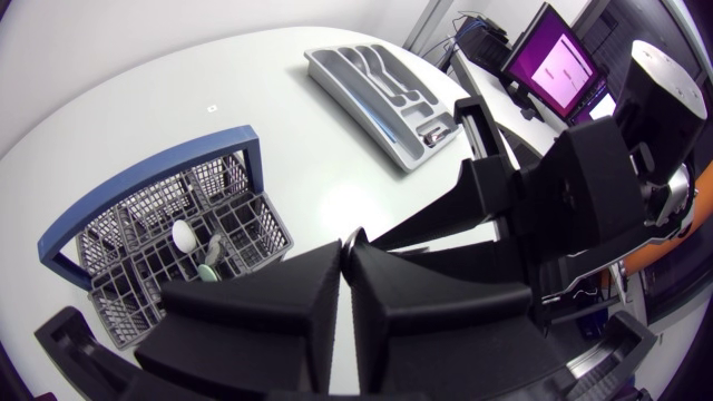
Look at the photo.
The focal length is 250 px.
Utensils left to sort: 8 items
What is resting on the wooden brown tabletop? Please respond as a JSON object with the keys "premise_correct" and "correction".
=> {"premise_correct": false, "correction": "The tabletop is white, not wooden brown; a basket and a cutlery tray rest on it."}
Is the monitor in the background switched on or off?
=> Switched on
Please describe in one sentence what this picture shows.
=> A black robotic gripper is positioned above a white table that holds a grey compartmented basket with a blue handle and a grey cutlery tray, with a monitor in the background.
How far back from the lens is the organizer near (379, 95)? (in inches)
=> 21.0 inches
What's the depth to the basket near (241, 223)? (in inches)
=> 9.2 inches
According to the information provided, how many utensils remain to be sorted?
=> 8 items
